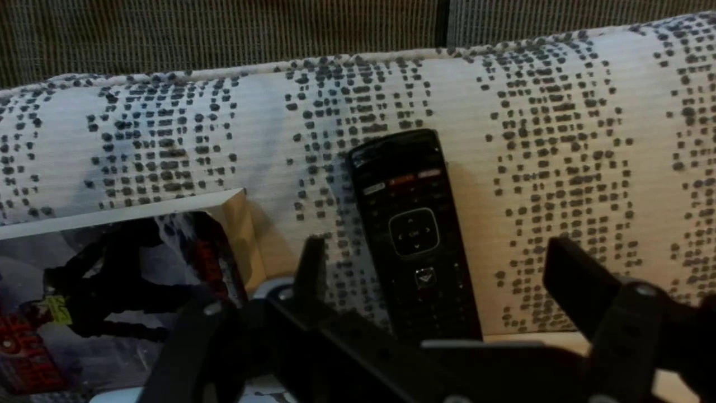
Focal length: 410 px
<question>Quick check: how far is the spot at pixel (236, 29) from the spot at pixel (129, 17)?
(1) 6 inches
(2) 4 inches</question>
<answer>2</answer>
<question>What depth would a depth sensor at the camera report for the spot at pixel (158, 170)?
(1) 9 inches
(2) 18 inches</question>
<answer>1</answer>
<question>Which one is farther, camera-wise: the spot at pixel (306, 132) or the spot at pixel (129, 17)?
(1) the spot at pixel (129, 17)
(2) the spot at pixel (306, 132)</question>
<answer>1</answer>
<question>Is the spot at pixel (26, 349) further back in the scene than the spot at pixel (236, 29)?
(1) Yes
(2) No</question>
<answer>2</answer>
<question>Between the spot at pixel (26, 349) and the spot at pixel (158, 170), how far is it?
(1) 5 inches
(2) 2 inches
(3) 3 inches
(4) 1 inch</question>
<answer>1</answer>
<question>what depth is the spot at pixel (33, 79) at
(1) 15 inches
(2) 8 inches</question>
<answer>1</answer>
